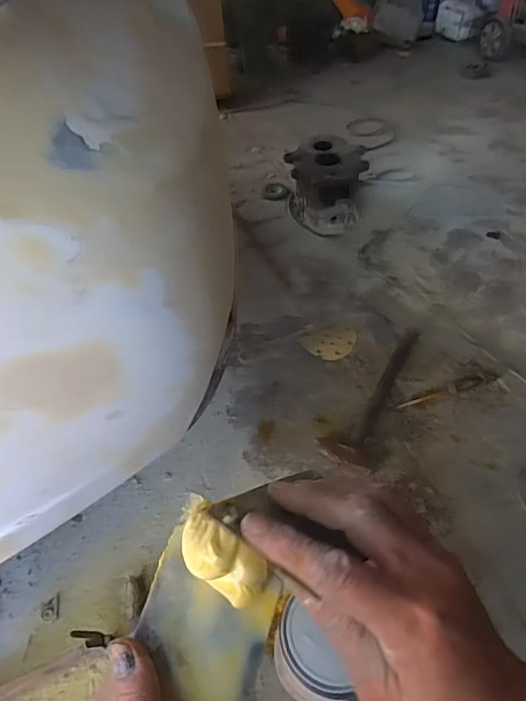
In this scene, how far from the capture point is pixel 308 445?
3.325 feet

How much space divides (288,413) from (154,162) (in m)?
0.768

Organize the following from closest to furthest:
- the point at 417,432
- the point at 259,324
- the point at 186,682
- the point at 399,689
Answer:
the point at 399,689, the point at 186,682, the point at 417,432, the point at 259,324

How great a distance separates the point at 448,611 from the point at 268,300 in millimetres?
1154

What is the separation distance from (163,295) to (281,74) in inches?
87.56

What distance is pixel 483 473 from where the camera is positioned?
0.967 metres

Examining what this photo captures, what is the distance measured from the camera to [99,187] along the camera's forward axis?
1.080ft

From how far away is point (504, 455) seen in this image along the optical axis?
38.55 inches

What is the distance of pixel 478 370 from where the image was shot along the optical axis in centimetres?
110.3

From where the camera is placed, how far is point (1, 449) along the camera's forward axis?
0.418 metres

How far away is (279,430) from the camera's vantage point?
1051mm

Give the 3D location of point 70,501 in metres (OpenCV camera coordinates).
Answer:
(-0.208, 0.164, 0.541)

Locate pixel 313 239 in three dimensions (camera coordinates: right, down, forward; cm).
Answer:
(15.1, -33.3, 149.7)

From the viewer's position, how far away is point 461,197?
1.682 metres

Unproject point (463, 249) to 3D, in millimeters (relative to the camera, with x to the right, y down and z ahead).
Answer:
(580, -292, 1451)

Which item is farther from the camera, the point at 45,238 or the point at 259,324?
the point at 259,324

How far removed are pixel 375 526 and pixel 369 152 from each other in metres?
1.922

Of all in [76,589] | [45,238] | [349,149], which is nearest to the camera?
[45,238]

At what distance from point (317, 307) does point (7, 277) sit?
102.3 cm

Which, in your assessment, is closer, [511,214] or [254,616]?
[254,616]

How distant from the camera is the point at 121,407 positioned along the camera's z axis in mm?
465

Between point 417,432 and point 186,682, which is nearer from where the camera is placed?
point 186,682

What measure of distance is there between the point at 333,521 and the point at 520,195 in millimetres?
1660
